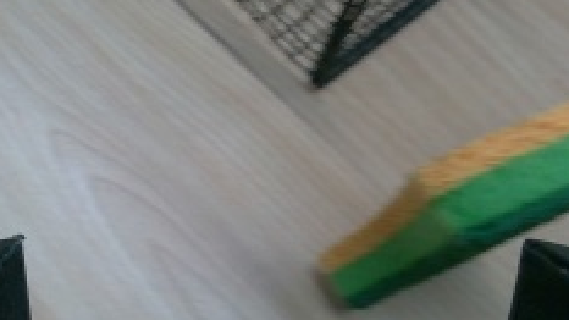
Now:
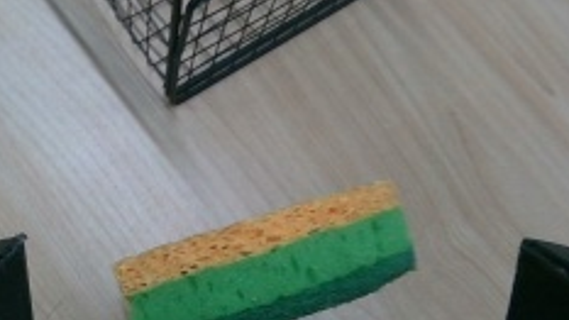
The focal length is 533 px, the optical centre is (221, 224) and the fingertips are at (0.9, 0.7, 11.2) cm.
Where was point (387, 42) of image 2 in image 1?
[486, 25]
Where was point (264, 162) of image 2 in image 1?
[407, 135]
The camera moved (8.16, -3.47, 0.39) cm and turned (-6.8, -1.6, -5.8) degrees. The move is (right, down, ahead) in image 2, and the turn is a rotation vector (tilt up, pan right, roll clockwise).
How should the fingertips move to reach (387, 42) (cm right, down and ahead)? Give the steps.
In image 1: (486, 25)
Lens distortion: small
With the camera's turn undone = (486, 25) rotated by (6.8, 1.6, 5.8) degrees = (543, -23)
Shift in x = 543 - 387 = 156 px
Pixels from centre = 543 - 221 = 322 px
Depth = (focal length · move right - pixels from centre · move ahead) / shift = (533 · 8.16 - 322 · 0.39) / 156 = (4349.28 - 125.58) / 156 = 4223.7 / 156 = 27.1 cm
Right of the camera = (x - centre x) · depth / focal length = (387 - 221) · 27.1 / 533 = 8.4 cm
Down from the camera = (y - centre y) · depth / focal length = (42 - 224) · 27.1 / 533 = -9.3 cm
From the fingertips = (right, down, depth) - fingertips = (8.4, -9.3, 27.1) - (0.9, 0.7, 11.2) = (7.5, -10.0, 15.9) cm
If I closed now, would that point be between the fingertips? no
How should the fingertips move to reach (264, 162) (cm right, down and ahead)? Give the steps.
In image 1: (407, 135)
Lens distortion: small
With the camera's turn undone = (407, 135) rotated by (6.8, 1.6, 5.8) degrees = (441, 88)
Shift in x = 441 - 264 = 177 px
Pixels from centre = 441 - 221 = 220 px
Depth = (focal length · move right - pixels from centre · move ahead) / shift = (533 · 8.16 - 220 · 0.39) / 177 = (4349.28 - 85.8) / 177 = 4263.48 / 177 = 24.1 cm
Right of the camera = (x - centre x) · depth / focal length = (264 - 221) · 24.1 / 533 = 1.9 cm
Down from the camera = (y - centre y) · depth / focal length = (162 - 224) · 24.1 / 533 = -2.8 cm
From the fingertips = (right, down, depth) - fingertips = (1.9, -2.8, 24.1) - (0.9, 0.7, 11.2) = (1.0, -3.5, 12.9) cm
If I closed now, would that point be between the fingertips? no
